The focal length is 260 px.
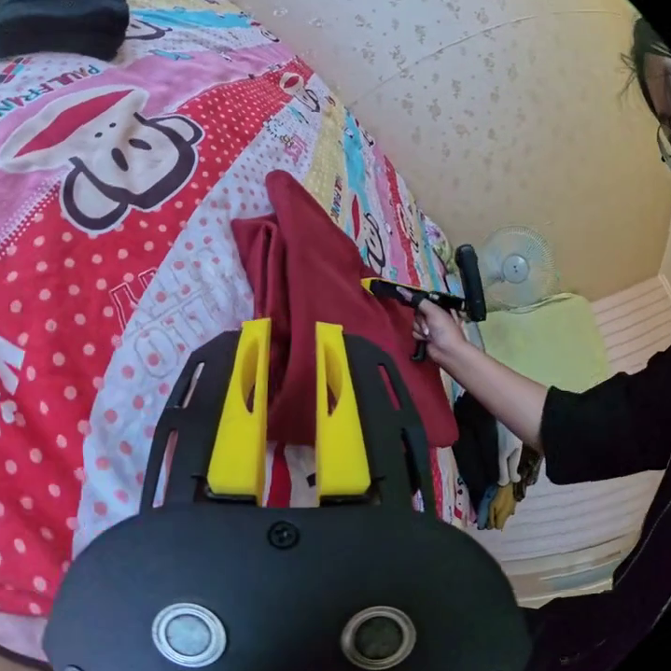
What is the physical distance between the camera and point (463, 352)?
1.245ft

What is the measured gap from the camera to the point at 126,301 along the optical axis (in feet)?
0.505

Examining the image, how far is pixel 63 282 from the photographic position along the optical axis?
11.4 cm

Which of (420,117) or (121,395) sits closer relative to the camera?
(121,395)

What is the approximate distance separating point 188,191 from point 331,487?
28.6 centimetres

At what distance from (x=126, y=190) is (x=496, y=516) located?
1311 mm

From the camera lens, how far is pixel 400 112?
108.9cm

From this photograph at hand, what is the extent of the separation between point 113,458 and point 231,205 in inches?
10.81

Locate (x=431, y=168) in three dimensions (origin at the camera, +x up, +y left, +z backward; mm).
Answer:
(995, -615, -1364)

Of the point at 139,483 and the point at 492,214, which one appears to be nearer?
the point at 139,483

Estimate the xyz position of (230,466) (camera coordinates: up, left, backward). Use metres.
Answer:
(-0.036, 0.028, -0.063)

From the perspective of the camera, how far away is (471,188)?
1.444m

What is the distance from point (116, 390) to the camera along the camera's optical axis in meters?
0.131

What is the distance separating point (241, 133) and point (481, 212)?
179.7 centimetres

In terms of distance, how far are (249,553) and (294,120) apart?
735 mm

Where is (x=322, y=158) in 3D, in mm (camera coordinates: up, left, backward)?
(417, 19, -538)

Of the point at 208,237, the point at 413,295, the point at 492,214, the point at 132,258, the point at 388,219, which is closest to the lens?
the point at 132,258

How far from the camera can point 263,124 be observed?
376 mm

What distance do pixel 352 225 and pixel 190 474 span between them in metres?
0.563

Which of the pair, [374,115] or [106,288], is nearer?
[106,288]

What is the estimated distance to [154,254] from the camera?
0.180 m

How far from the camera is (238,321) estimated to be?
23.2 cm

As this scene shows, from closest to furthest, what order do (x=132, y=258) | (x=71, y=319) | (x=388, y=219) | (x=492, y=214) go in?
(x=71, y=319), (x=132, y=258), (x=388, y=219), (x=492, y=214)
